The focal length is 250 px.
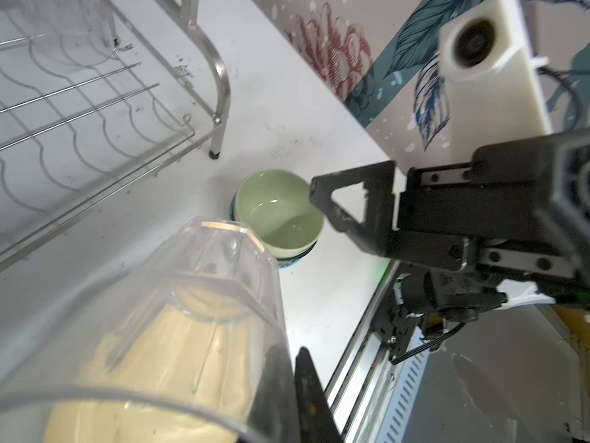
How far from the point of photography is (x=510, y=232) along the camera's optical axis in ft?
0.449

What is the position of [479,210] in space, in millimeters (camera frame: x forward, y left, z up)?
(148, -107, 6)

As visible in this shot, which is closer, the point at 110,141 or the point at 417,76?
the point at 110,141

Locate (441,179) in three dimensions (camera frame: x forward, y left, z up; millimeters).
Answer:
(170, -98, 26)

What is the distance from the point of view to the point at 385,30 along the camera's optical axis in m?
0.518

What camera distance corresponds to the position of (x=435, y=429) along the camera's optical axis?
40.5cm

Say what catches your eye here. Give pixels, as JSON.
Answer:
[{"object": "pale green bowl", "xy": [279, 212]}, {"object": "faint clear glass", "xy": [83, 34]}]

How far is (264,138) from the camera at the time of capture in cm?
45.1

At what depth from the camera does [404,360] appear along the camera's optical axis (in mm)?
424

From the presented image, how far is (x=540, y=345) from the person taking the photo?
0.603 m

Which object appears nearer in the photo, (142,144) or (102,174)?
(102,174)

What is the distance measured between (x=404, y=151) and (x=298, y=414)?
0.680 meters

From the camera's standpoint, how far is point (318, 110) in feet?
1.788

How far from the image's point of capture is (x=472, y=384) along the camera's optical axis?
472 mm

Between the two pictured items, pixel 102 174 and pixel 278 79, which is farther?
pixel 278 79

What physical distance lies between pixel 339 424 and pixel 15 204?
467mm

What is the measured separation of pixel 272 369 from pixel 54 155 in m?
0.380

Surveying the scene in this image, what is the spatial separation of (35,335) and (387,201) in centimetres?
35.0
